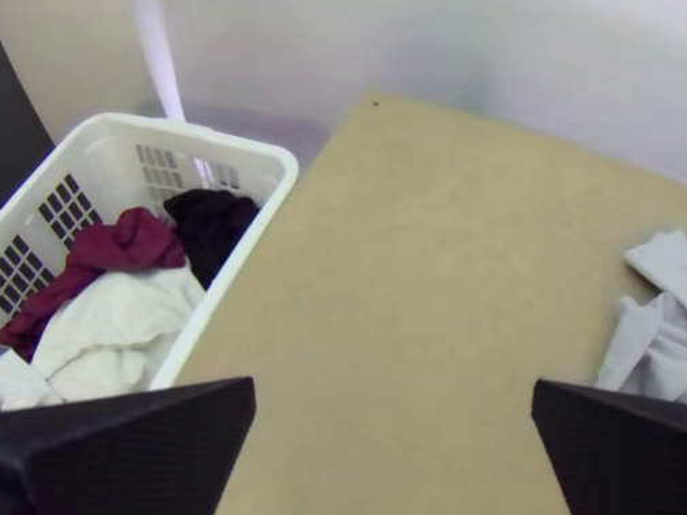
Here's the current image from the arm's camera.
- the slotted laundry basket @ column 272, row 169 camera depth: 56.3 cm.
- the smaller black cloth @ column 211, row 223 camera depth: 61.6 cm.
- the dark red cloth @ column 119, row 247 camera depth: 53.2 cm.
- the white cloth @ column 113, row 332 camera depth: 49.7 cm.
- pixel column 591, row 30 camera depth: 46.1 cm.
